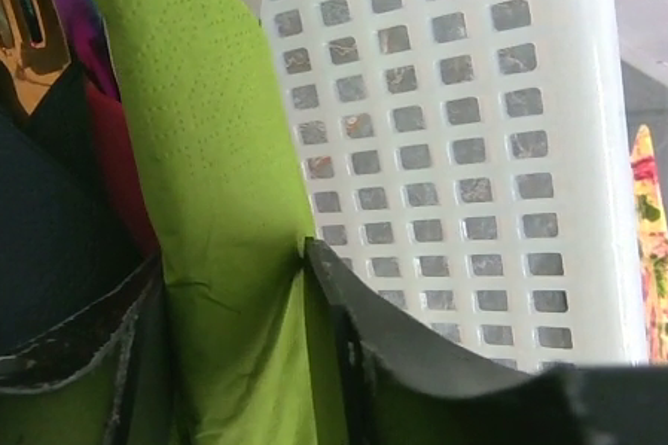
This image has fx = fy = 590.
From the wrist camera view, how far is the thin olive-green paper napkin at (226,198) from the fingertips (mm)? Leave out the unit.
31
